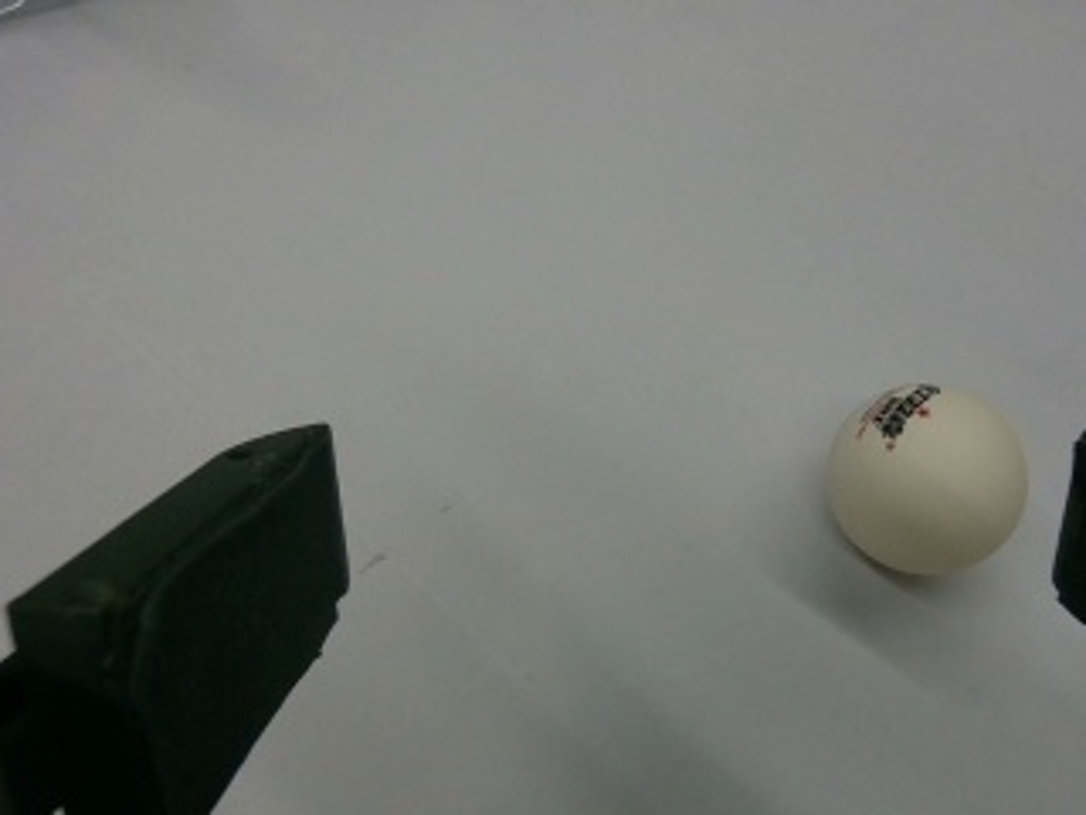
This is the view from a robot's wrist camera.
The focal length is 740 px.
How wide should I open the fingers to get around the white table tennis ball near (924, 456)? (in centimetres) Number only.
3.8

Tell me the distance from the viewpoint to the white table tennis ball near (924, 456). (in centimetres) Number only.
14.0

